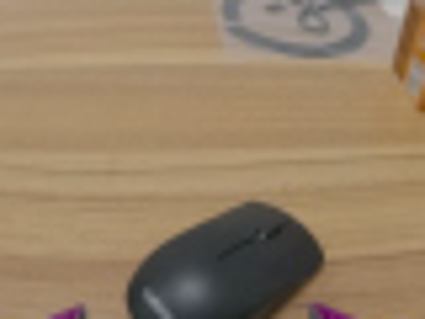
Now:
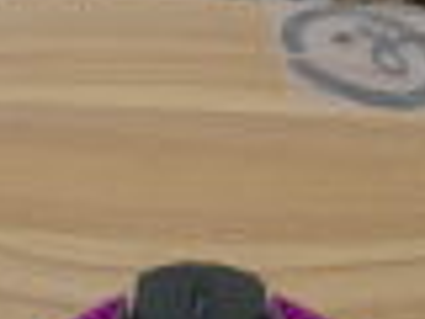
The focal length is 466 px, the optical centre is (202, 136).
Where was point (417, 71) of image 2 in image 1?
[337, 29]
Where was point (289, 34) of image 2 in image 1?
[229, 7]
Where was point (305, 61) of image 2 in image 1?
[240, 26]
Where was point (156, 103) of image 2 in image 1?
[119, 62]
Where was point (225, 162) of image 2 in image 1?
[171, 98]
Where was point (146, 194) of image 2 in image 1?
[110, 122]
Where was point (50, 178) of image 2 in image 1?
[39, 116]
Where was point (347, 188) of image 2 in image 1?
[266, 113]
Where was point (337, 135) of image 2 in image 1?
[261, 77]
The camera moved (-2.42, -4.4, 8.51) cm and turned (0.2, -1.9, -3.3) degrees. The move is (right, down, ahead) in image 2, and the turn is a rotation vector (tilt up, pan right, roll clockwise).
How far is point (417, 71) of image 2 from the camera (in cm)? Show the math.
Match in image 1: (337, 29)
Lens distortion: too large to triangulate
Estimated depth ~ 37.0 cm
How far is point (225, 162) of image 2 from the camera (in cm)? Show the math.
Match in image 1: (171, 98)
Lens distortion: small
Corrected for the turn = (171, 98) rotated by (-0.2, 1.9, 3.3) degrees = (189, 98)
Shift in y = 98 - 162 = -64 px
Pixels from centre = 98 - 136 = -38 px
Depth = (focal length * move down - pixels from centre * move ahead) / shift = (466 * (-4.4) - (-38) * 8.51) / (-64) = (-2050.4 - (-323.38)) / (-64) = -1727.02 / (-64) = 27.0 cm
